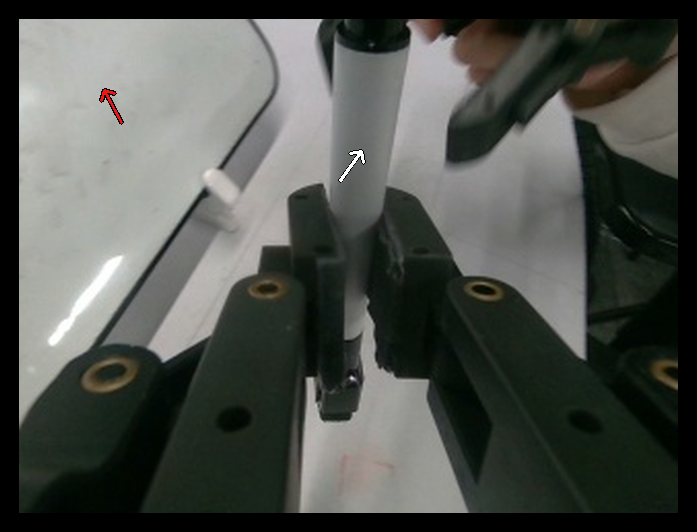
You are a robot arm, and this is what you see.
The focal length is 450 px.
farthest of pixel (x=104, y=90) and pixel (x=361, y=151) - Pixel (x=104, y=90)
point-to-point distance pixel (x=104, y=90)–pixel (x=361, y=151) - 16 cm
